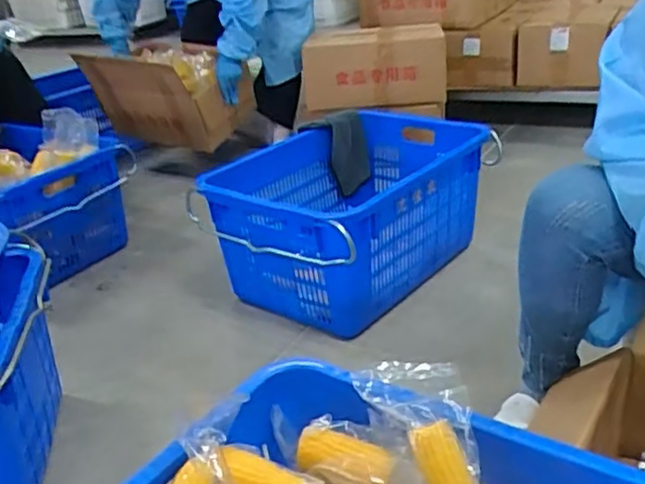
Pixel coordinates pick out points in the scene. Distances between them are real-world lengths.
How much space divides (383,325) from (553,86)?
4.449 feet

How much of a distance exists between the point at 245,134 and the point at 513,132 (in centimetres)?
94.8

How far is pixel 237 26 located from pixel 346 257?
0.912 meters

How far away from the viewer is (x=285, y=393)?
0.824 meters

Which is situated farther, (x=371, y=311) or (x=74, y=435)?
(x=371, y=311)

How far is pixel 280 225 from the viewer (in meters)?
1.329

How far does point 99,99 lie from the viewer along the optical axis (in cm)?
213.7

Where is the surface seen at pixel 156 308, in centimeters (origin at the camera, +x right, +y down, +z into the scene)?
(-37.8, 15.0, 154.0)

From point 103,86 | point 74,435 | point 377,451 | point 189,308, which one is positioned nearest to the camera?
point 377,451

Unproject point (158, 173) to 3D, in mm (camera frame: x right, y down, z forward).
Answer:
(-535, -225, 2207)

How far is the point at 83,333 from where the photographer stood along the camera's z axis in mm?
1445

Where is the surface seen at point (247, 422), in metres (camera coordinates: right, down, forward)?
(-0.093, 0.222, 0.830)

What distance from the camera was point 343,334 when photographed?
1421mm

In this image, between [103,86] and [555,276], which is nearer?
[555,276]

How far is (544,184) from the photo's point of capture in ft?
2.941

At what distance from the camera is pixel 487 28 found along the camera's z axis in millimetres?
2461

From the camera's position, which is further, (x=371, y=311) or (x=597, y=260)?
(x=371, y=311)

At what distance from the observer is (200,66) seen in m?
2.015

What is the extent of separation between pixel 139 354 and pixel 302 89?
3.846ft

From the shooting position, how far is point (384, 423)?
76.7 cm

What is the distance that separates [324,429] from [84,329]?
0.868 meters

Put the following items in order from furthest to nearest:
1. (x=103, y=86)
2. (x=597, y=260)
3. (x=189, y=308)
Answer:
(x=103, y=86), (x=189, y=308), (x=597, y=260)

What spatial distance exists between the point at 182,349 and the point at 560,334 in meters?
0.767
